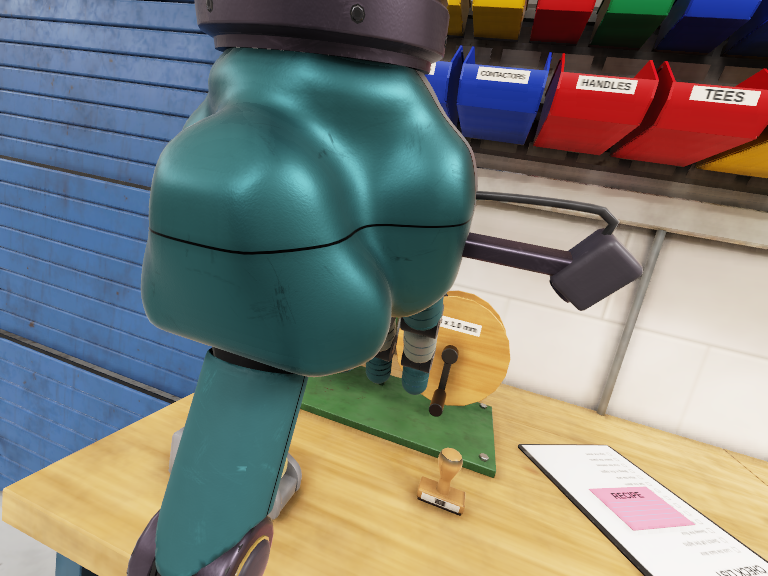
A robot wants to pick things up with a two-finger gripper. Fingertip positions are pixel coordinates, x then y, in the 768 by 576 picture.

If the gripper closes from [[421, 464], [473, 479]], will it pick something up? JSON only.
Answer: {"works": true}

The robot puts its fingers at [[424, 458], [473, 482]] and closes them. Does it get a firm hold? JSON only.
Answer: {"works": true}

